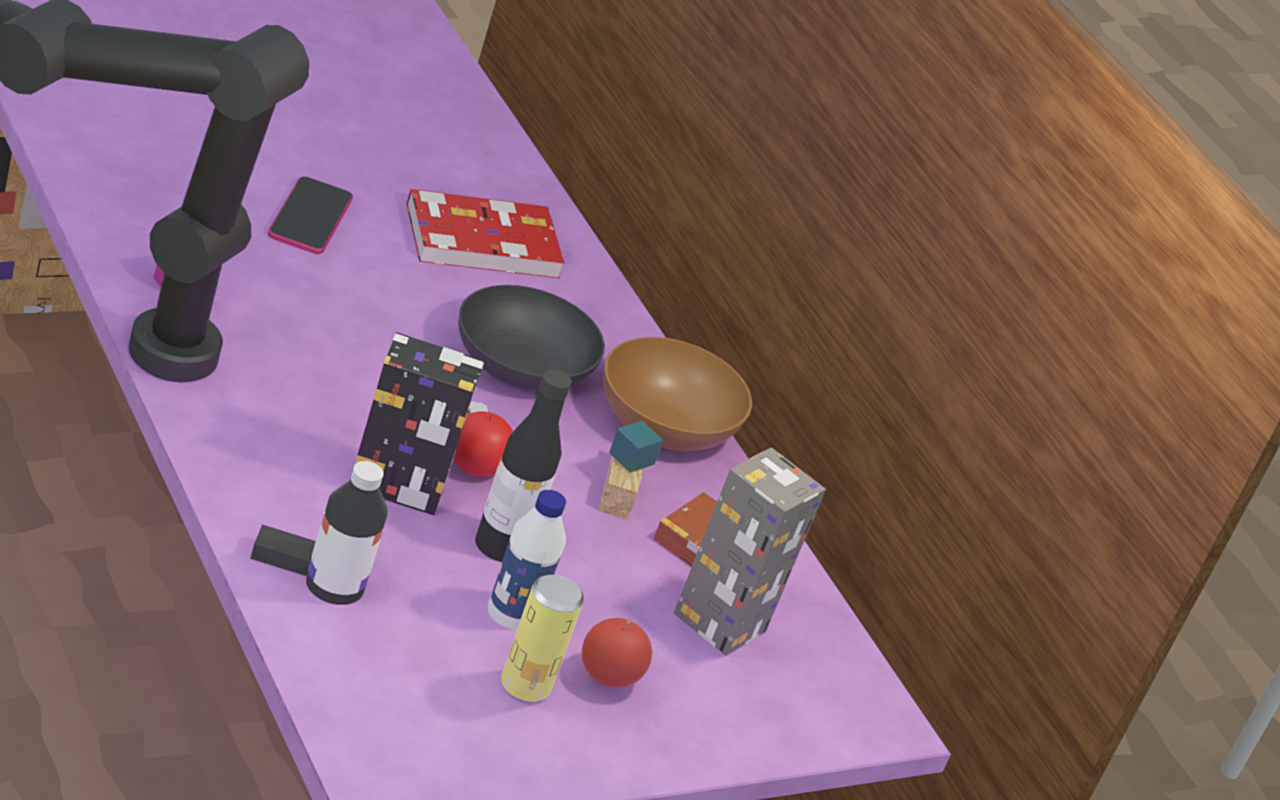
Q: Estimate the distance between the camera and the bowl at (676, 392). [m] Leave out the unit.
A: 3.27
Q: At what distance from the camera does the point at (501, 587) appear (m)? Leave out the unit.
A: 2.85
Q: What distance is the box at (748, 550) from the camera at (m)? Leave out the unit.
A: 2.86
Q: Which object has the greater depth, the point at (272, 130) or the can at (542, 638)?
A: point at (272, 130)
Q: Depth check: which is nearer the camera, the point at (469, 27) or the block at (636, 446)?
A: block at (636, 446)
